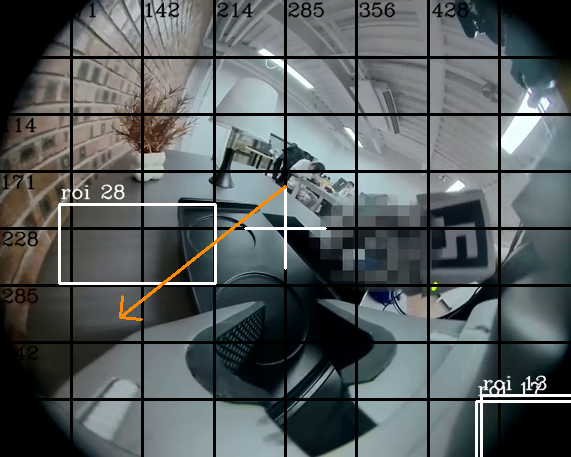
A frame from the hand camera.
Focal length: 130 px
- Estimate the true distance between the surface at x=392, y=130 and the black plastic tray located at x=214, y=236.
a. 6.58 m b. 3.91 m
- b. 3.91 m
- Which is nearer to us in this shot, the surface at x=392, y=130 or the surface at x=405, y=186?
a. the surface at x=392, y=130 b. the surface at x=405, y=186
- a. the surface at x=392, y=130
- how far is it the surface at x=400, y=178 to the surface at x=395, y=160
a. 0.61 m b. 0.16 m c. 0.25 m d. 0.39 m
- a. 0.61 m
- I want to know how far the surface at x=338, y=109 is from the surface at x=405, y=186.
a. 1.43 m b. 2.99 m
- b. 2.99 m
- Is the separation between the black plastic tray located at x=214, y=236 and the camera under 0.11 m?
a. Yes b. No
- b. No
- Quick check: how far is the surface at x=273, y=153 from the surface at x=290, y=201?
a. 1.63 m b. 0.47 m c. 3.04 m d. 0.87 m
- c. 3.04 m
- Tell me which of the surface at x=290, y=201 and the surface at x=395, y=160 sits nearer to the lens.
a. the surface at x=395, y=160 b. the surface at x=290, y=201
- b. the surface at x=290, y=201
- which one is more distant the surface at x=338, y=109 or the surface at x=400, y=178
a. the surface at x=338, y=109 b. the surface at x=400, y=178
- b. the surface at x=400, y=178
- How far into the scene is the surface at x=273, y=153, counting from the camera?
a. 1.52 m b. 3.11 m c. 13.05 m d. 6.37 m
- b. 3.11 m
